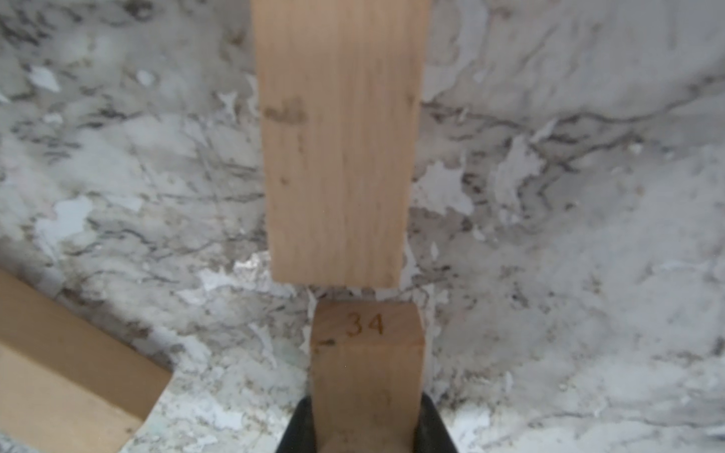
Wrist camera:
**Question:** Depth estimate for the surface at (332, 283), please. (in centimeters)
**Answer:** 6.3 centimeters

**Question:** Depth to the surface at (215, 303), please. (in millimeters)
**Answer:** 82 millimeters

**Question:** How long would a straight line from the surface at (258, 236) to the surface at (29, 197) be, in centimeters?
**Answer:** 5.0 centimeters

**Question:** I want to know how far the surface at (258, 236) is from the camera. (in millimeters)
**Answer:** 75 millimeters

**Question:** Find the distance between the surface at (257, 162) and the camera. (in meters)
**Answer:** 0.068 meters

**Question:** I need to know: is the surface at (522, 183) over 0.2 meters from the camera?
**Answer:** Nope

